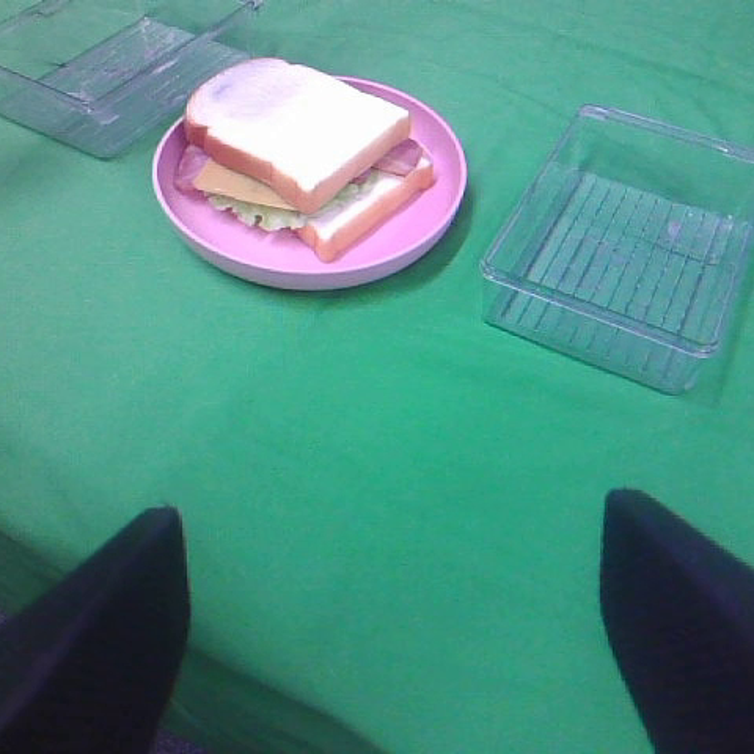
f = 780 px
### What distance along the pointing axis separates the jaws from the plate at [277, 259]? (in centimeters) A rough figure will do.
37cm ahead.

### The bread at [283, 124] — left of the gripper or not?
yes

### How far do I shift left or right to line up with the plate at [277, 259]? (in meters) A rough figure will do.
0.06m left.

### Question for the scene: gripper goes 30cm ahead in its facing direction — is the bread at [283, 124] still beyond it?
yes

